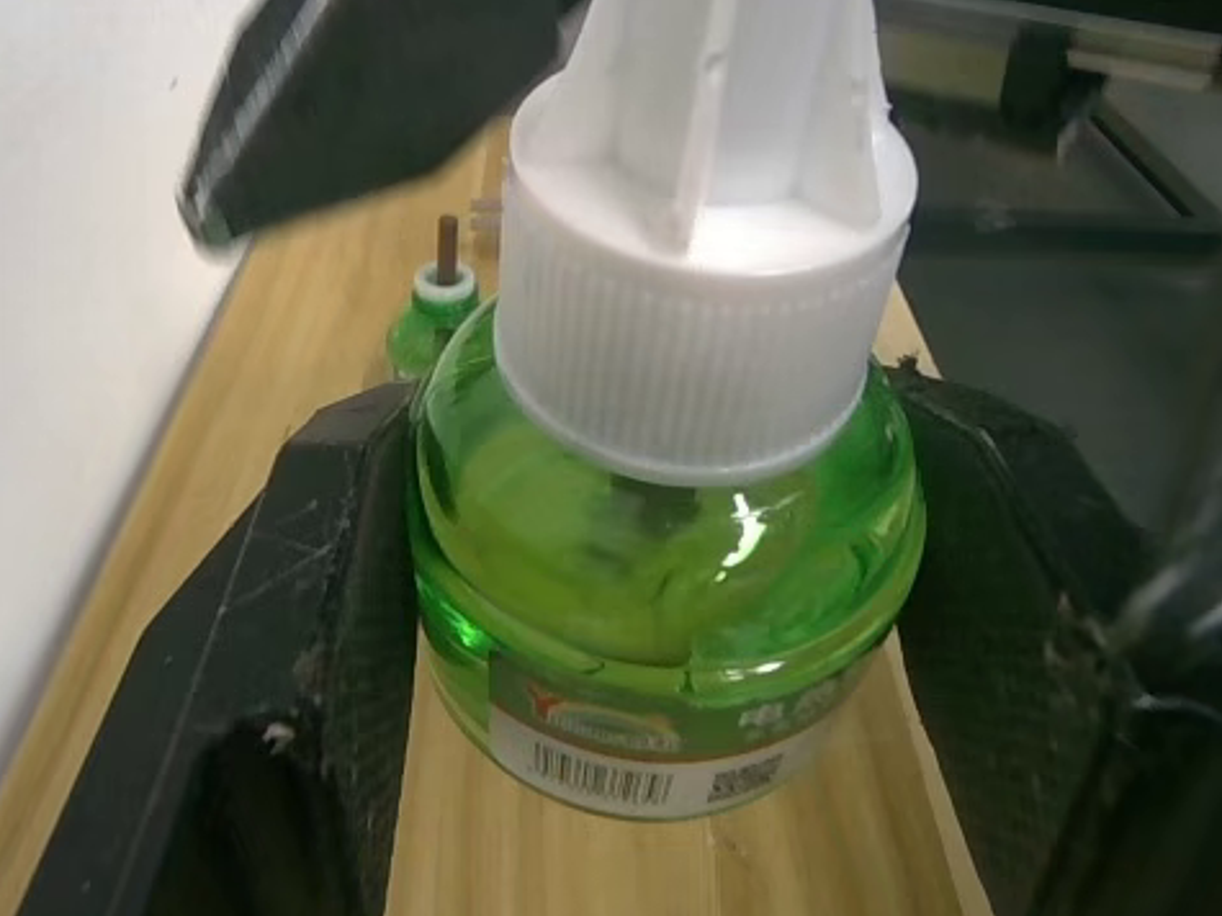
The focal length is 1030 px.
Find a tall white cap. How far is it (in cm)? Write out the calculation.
Pixel: (713, 181)
Endpoints: (539, 88), (894, 132)
Apparent span = √((894 − 539)² + (132 − 88)²) = 358 px
Actual span ≈ 2.2 cm
Distance from the camera = focal length × actual span ÷ apparent span = 1030 × 2.2 ÷ 358 = 6.3 cm
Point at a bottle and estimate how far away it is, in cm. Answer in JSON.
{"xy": [670, 503], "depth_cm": 6.7}
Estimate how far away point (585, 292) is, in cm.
6.1
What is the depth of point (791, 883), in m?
0.244
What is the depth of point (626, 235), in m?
0.059
